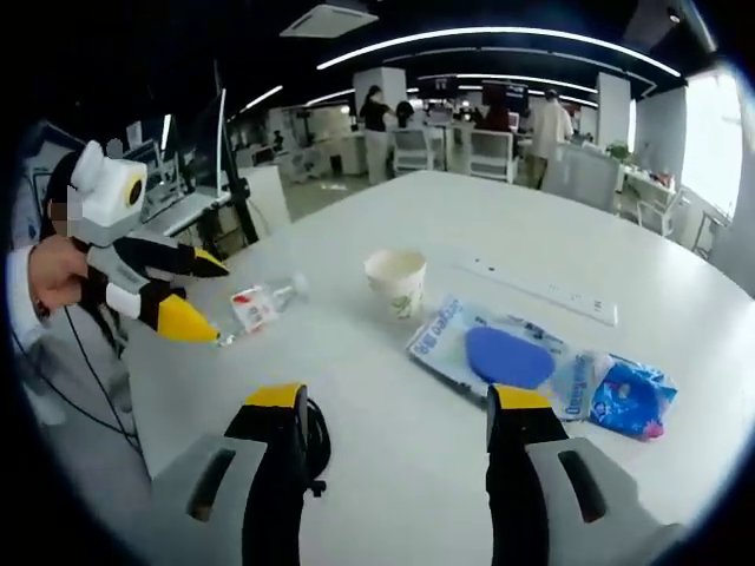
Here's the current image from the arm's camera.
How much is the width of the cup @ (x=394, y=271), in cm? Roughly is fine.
About 6 centimetres, judging by the image.
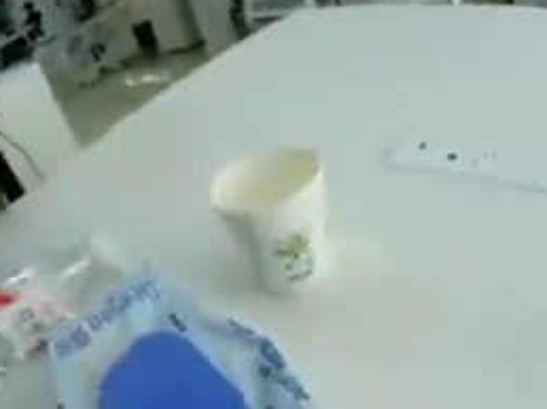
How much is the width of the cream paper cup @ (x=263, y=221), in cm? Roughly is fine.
About 6 centimetres, judging by the image.
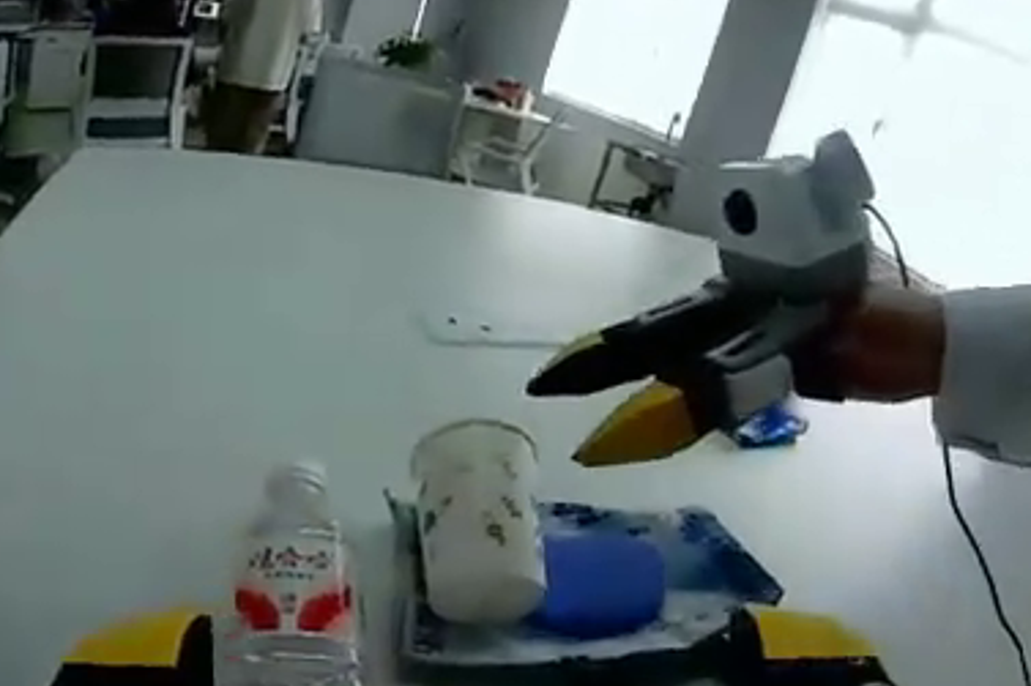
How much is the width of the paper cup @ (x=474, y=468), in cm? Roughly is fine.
About 5 centimetres, judging by the image.
